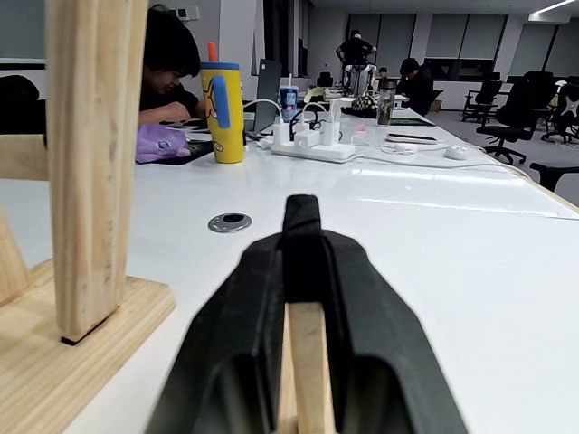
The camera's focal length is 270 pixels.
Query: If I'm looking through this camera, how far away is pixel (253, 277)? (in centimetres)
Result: 7.2 centimetres.
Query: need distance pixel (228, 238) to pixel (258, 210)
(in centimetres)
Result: 7.7 centimetres.
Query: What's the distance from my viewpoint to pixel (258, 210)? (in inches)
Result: 14.9 inches.
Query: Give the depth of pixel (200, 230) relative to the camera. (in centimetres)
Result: 32.9 centimetres.
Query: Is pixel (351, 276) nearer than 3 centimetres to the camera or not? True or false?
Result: False.
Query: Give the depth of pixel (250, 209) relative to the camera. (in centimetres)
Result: 38.1 centimetres.
